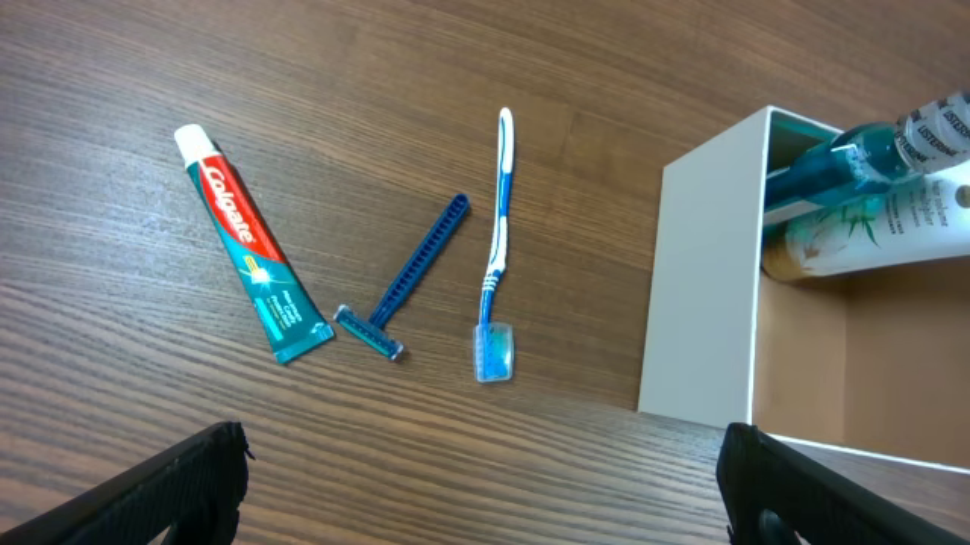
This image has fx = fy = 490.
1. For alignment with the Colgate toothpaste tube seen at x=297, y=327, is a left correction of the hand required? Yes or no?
Yes.
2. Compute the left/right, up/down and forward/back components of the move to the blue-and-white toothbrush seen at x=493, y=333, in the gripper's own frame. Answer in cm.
0.5 right / 10.1 down / 19.5 forward
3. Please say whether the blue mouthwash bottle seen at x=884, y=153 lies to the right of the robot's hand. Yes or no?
Yes.
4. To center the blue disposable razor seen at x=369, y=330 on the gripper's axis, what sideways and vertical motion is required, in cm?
6.9 left / 8.7 down
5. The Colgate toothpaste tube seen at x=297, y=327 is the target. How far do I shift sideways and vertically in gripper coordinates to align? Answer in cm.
10.8 left / 8.1 down
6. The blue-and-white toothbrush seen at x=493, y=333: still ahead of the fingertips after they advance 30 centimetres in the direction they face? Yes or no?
No.
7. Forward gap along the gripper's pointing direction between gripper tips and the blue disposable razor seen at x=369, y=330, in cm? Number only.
17.8
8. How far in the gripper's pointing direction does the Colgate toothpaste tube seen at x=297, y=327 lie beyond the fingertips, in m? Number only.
0.171
